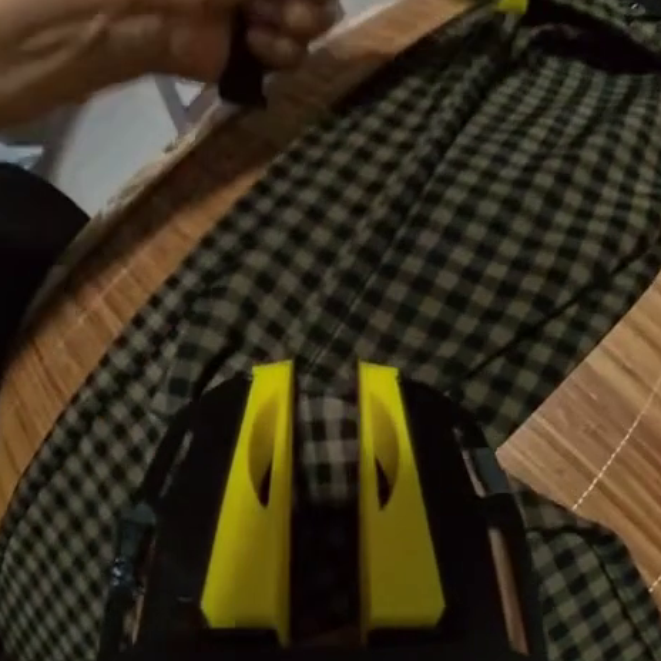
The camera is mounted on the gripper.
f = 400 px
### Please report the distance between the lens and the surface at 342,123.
Somewhere near 23.5 centimeters.

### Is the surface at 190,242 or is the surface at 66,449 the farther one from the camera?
the surface at 190,242

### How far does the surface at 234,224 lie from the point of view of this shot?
Roughly 21.9 centimeters.

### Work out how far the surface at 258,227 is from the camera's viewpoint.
The depth is 21.6 centimeters.

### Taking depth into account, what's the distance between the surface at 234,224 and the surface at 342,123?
Best guess: 9.4 centimeters.

